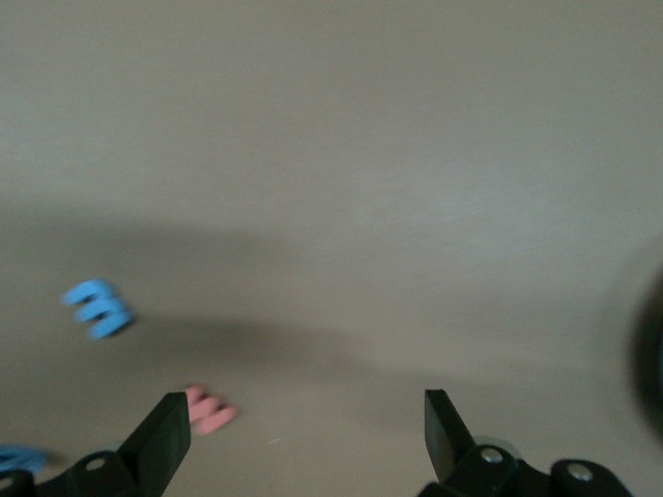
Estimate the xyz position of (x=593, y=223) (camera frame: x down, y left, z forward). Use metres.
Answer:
(-0.020, -0.189, 0.290)

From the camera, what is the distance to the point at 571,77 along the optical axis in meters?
0.281

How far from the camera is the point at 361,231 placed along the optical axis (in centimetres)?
27.7

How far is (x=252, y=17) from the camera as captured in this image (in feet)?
0.862

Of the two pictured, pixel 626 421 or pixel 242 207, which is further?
pixel 626 421

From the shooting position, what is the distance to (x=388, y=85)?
27.2 centimetres

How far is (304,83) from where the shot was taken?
268mm

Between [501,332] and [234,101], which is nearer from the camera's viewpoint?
[234,101]

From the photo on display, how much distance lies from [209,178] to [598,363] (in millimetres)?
312

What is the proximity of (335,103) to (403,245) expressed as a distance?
4.25 inches

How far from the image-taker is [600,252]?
29.2 centimetres

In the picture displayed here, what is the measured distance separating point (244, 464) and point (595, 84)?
0.367 meters

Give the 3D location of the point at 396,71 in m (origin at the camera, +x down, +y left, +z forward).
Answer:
(-0.121, -0.043, 0.272)

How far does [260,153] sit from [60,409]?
220 mm

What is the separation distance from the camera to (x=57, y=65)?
0.256 meters

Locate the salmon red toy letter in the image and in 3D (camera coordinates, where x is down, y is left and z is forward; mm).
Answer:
(210,408), at (107, 83, 269)

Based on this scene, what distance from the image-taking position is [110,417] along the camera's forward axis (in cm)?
27.2

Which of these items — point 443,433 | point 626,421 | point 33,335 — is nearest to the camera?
point 443,433
